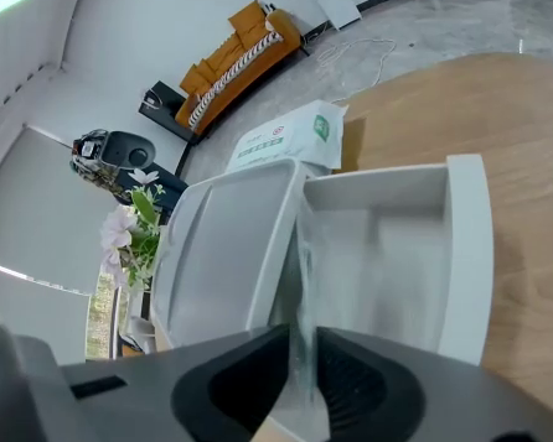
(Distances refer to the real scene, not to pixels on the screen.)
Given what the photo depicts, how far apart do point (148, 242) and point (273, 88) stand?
2056mm

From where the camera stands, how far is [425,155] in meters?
0.148

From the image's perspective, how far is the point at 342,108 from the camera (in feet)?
0.732

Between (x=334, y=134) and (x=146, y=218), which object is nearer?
(x=334, y=134)

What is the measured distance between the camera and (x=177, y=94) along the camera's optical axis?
8.345 ft

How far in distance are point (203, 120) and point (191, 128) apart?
0.216 metres

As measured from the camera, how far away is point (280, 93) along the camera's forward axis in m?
1.619

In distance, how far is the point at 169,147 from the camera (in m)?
2.984

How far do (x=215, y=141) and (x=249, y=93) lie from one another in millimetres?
780

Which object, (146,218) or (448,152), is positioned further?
(146,218)

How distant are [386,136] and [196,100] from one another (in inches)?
114.98

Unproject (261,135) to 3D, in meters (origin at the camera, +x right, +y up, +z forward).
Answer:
(-0.025, 0.128, 0.273)

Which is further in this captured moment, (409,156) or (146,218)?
(146,218)

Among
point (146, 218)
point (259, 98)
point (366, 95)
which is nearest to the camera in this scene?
point (366, 95)

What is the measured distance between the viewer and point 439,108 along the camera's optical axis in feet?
0.491

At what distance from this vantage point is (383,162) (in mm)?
178

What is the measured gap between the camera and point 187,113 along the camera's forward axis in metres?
2.371

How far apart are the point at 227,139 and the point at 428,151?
225.9 cm

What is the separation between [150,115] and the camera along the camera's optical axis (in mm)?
2434

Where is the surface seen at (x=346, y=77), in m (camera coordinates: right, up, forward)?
(0.436, 0.990, 1.054)

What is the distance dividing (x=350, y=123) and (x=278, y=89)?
1887mm

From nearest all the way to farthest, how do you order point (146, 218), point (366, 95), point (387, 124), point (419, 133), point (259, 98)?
1. point (419, 133)
2. point (387, 124)
3. point (366, 95)
4. point (146, 218)
5. point (259, 98)

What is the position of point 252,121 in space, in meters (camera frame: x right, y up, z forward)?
(-0.259, 0.993, 1.799)
